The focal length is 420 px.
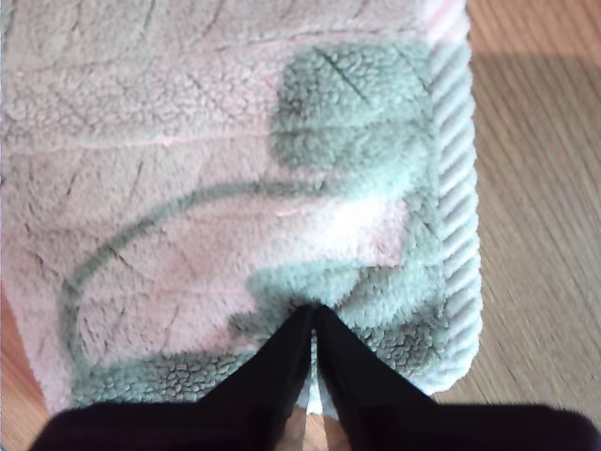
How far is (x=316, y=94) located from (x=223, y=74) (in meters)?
0.025

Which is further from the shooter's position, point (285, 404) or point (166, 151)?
point (166, 151)

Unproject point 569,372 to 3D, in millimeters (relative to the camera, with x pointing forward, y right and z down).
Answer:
(146, 90, 50)

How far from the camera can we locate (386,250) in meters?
0.119

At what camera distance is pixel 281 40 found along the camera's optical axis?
0.108 metres

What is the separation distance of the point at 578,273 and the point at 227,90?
0.120 meters

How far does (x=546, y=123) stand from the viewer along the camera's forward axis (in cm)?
12.0

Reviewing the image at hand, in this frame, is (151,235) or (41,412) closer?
(151,235)

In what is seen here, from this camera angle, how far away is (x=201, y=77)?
0.111 metres

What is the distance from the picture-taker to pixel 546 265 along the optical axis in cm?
13.4

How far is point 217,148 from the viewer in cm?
11.6

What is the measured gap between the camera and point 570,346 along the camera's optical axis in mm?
143

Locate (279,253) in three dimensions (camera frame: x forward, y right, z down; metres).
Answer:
(0.120, -0.008, 0.007)

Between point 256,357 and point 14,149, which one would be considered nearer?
point 256,357

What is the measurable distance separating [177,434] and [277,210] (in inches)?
2.86

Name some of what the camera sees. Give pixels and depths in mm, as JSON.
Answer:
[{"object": "green-patterned cloth", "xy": [188, 141], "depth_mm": 116}, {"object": "ribbed hem", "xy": [456, 188], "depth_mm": 117}]

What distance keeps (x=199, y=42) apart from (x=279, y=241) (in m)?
0.056

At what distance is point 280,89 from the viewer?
0.366ft
